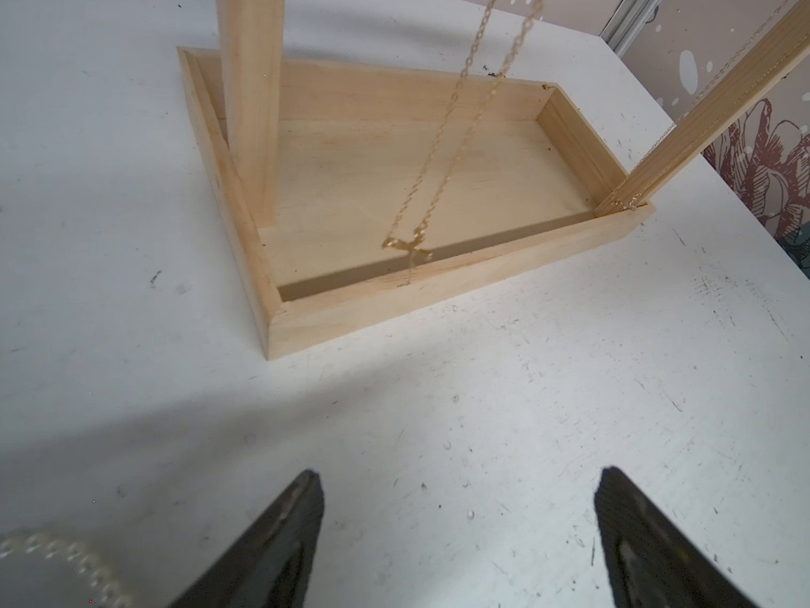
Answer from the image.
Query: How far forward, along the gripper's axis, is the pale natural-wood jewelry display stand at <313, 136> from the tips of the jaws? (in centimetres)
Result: 18 centimetres
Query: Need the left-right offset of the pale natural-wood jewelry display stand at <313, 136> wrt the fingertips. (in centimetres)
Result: left: 9 centimetres
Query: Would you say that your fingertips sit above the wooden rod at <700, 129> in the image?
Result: no
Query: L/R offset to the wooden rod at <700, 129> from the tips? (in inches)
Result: right: 7 inches
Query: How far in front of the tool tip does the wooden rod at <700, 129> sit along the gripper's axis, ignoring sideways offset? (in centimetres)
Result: 20 centimetres
